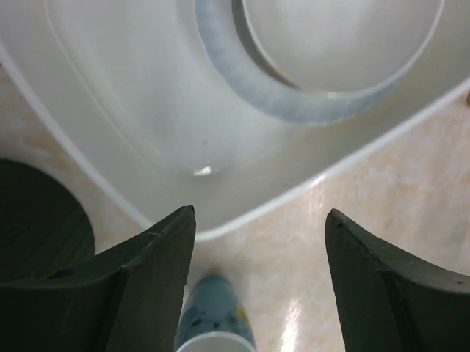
**The white dish at pixel (103, 59): how far in front of the fingers, along the direction the hand points? Roughly is fine.**
19cm.

**Compute the lateral displacement of the white dish at pixel (103, 59) from the center of the fingertips. Roughly is fine.**
Left: 14cm.

